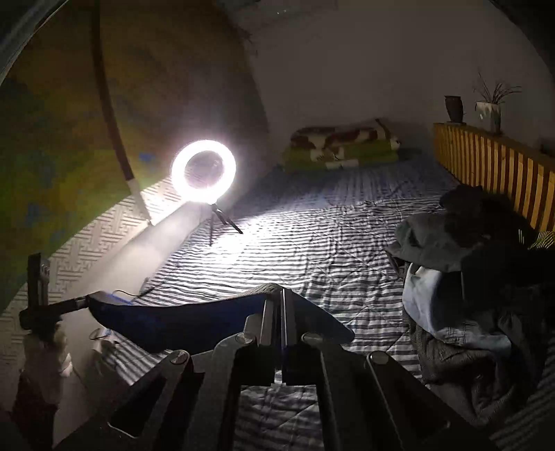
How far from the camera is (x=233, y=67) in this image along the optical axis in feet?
4.478

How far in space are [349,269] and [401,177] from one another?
2.706ft

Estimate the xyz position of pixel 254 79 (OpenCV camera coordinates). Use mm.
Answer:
(-238, -1582, 1678)

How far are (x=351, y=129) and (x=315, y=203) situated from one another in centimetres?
87.8

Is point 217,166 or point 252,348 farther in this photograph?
point 217,166

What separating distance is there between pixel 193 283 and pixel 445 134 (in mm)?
1562

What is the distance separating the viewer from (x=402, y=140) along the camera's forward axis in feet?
5.197

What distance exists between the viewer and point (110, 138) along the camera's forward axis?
1.948 feet

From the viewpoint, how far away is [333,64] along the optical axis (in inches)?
55.60

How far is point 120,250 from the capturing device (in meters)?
0.715

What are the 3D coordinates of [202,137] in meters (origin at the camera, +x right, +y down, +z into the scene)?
(-0.451, -0.599, 1.111)

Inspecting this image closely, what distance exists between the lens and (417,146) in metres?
1.557

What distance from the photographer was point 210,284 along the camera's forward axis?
69.1cm

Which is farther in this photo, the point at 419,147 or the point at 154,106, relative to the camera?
the point at 419,147

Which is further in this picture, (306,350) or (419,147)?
(419,147)

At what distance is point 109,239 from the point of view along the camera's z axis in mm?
641

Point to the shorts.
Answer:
(173, 322)

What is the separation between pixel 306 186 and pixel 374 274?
92.5cm

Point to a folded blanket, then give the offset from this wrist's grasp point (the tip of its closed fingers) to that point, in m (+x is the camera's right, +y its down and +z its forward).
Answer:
(343, 142), offset (0.466, -0.727, 1.243)
